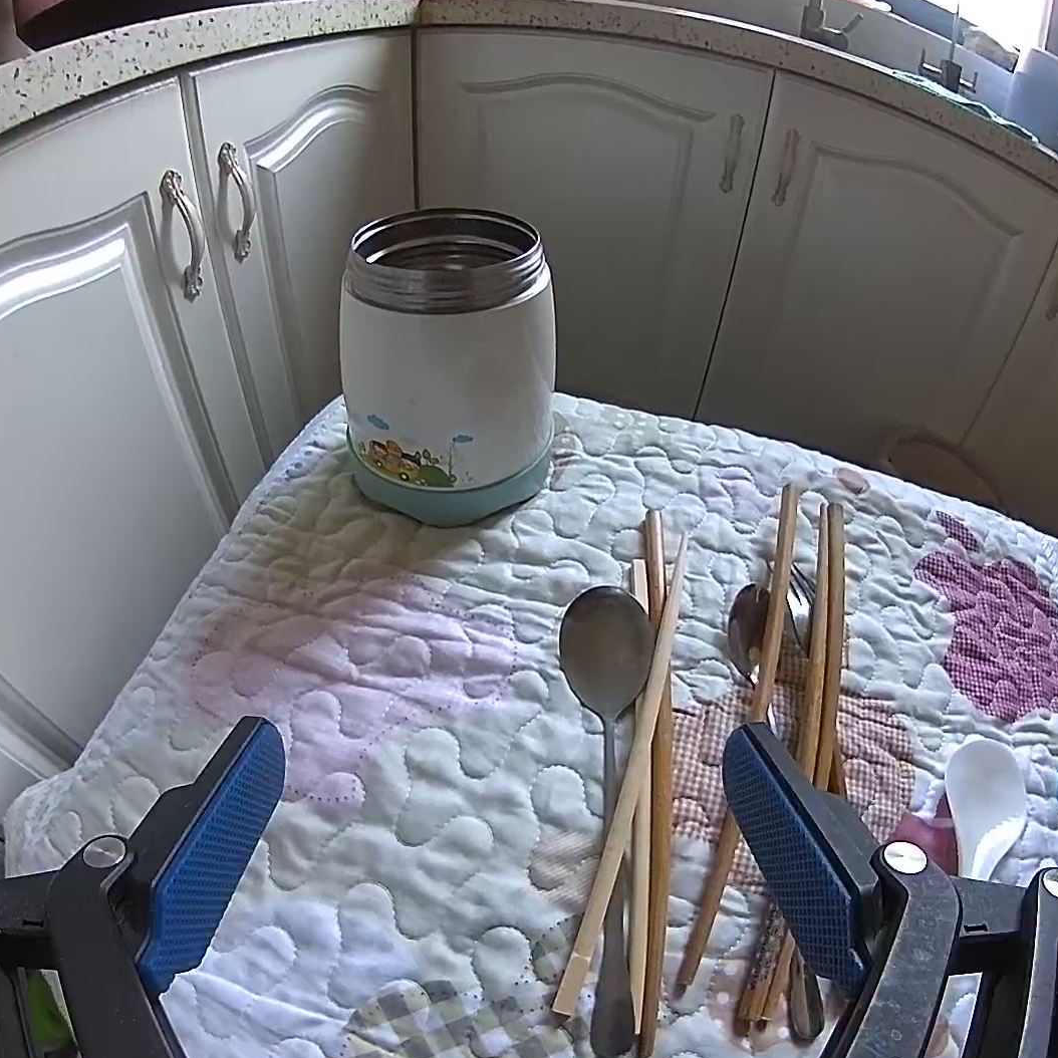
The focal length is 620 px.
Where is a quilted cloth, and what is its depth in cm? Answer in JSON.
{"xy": [367, 1032], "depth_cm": 15.9}
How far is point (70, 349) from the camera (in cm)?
31.4
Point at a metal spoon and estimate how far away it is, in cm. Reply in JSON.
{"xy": [607, 633], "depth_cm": 24.9}
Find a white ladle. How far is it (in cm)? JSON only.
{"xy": [987, 792], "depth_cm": 20.6}
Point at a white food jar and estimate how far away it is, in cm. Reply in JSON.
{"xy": [446, 334], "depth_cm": 22.5}
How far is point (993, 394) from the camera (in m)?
0.715
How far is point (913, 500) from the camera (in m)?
0.316
